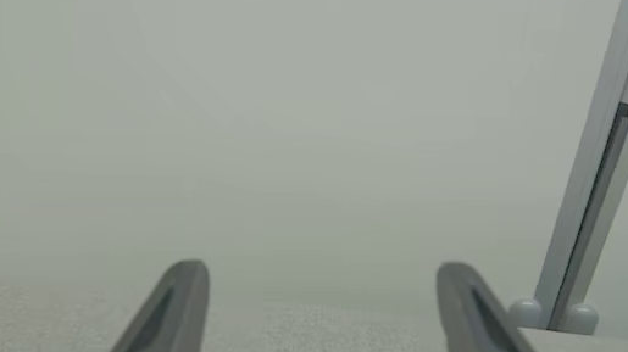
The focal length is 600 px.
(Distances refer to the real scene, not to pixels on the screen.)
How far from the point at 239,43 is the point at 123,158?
19.2 centimetres

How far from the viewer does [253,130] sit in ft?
2.215

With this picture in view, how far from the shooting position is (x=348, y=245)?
2.328ft

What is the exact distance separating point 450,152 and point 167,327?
0.601 m

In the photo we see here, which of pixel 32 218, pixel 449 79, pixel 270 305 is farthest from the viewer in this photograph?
pixel 32 218

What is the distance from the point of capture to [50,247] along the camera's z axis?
2.452 feet

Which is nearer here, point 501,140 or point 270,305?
point 270,305

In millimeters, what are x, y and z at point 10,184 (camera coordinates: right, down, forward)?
(-359, 11, 724)

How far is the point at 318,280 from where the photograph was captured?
0.729m

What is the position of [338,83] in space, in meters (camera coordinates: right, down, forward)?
(0.027, -0.097, 0.649)

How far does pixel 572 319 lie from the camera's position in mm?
710

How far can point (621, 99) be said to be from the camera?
634 millimetres

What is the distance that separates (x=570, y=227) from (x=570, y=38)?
213 millimetres

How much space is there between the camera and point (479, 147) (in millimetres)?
658

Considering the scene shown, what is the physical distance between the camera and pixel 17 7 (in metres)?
0.655

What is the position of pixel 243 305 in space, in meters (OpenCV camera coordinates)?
(-0.048, 0.089, 0.404)

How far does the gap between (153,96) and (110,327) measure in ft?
1.150

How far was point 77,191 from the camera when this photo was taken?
2.359ft

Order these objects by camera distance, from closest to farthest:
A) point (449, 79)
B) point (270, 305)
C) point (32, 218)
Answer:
point (270, 305), point (449, 79), point (32, 218)

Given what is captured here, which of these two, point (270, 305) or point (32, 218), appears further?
point (32, 218)

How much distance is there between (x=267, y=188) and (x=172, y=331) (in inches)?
23.98

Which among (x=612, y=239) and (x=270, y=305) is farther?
(x=612, y=239)

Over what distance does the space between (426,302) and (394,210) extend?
0.130 meters
